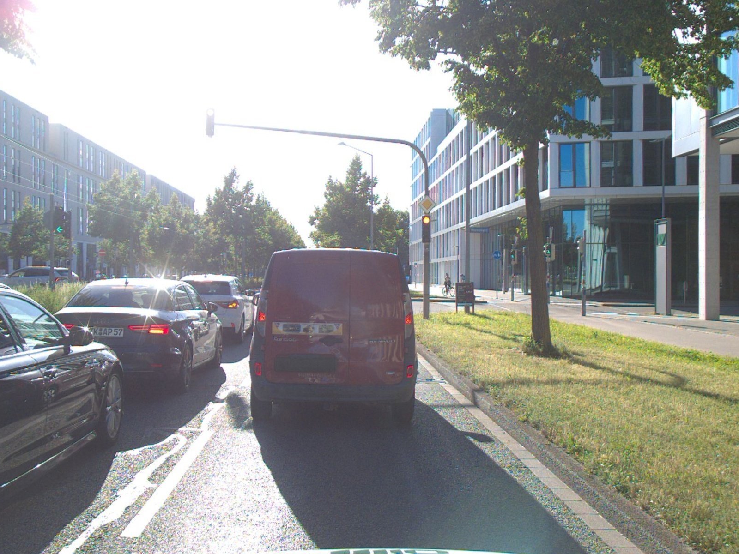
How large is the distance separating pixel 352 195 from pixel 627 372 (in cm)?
5758

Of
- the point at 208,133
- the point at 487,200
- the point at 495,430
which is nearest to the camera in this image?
the point at 495,430

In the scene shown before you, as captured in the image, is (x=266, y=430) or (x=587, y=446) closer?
(x=587, y=446)

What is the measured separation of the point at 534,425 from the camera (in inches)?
289

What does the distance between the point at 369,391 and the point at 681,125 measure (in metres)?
30.3

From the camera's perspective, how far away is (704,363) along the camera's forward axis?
13.5 meters

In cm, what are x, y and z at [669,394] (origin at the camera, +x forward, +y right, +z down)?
(912, 362, 136)

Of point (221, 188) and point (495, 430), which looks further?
point (221, 188)

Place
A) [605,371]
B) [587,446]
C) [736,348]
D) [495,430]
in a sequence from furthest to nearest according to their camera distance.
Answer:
[736,348] > [605,371] > [495,430] > [587,446]

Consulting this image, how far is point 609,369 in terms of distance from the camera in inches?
449

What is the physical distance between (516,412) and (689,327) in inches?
744

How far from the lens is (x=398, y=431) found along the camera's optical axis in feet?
24.6

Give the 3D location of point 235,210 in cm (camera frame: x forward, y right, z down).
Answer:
(6754, -1222, -580)

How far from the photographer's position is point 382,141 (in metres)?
23.6

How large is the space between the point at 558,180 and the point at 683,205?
33.0 ft

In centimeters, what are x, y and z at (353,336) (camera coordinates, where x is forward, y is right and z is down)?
(748, -16, 57)

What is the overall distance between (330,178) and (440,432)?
62.8m

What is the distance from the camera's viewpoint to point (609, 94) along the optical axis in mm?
14007

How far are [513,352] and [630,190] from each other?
128 feet

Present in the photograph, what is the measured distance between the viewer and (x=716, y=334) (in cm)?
2162

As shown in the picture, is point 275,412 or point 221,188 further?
point 221,188

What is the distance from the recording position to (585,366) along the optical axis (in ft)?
39.1

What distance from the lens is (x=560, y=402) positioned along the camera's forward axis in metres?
8.32
